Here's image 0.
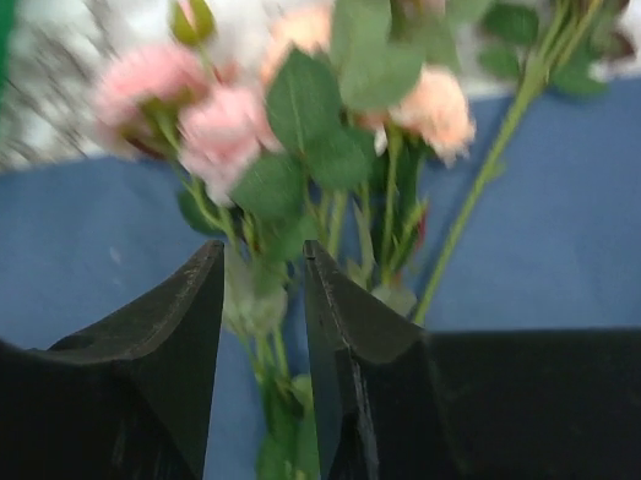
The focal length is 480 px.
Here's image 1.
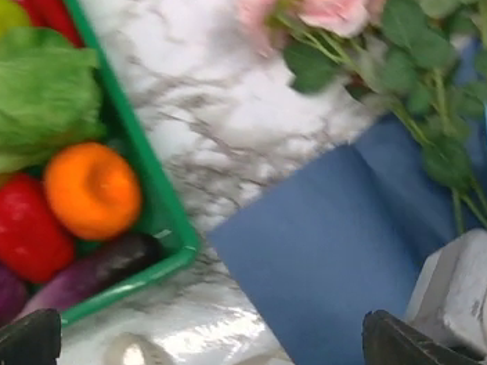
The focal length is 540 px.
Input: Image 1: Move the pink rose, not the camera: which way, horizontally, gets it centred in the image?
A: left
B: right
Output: A
